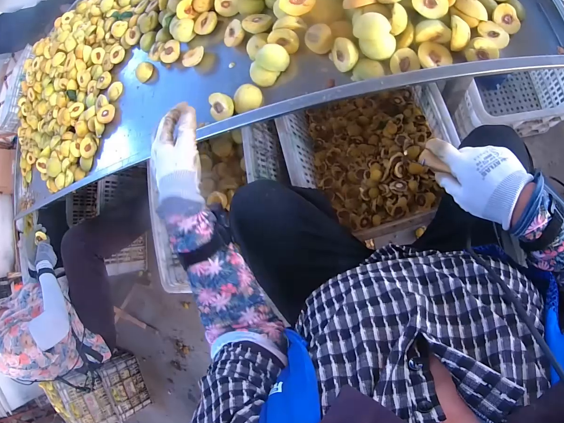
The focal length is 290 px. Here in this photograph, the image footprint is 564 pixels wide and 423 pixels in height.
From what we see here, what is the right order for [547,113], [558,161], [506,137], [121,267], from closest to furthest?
[506,137] < [547,113] < [558,161] < [121,267]

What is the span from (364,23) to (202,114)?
0.361 metres

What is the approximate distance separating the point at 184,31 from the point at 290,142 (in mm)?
371

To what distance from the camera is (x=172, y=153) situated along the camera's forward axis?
0.332 metres

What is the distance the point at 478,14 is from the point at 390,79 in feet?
0.699

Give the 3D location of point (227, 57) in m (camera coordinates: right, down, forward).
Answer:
(-0.124, -0.317, 0.540)

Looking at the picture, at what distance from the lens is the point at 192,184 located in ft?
1.098

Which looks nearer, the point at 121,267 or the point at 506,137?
the point at 506,137

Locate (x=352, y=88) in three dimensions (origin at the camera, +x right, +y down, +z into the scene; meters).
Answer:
(0.104, -0.189, 0.404)

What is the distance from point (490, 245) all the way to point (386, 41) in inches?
14.02

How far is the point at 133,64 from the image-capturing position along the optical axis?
689 mm

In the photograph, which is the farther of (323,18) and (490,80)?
(490,80)

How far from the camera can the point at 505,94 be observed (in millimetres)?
610

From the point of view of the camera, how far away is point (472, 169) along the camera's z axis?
0.266m

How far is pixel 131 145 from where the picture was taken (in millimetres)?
654

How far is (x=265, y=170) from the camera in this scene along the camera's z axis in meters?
0.739

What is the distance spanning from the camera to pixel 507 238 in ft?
1.129

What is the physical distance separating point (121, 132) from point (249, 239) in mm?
510

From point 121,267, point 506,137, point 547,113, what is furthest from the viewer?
point 121,267

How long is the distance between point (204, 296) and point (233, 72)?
16.87 inches

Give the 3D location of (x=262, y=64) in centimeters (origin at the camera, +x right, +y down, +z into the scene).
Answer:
(-4.1, -25.7, 46.4)

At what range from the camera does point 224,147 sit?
86.2 cm
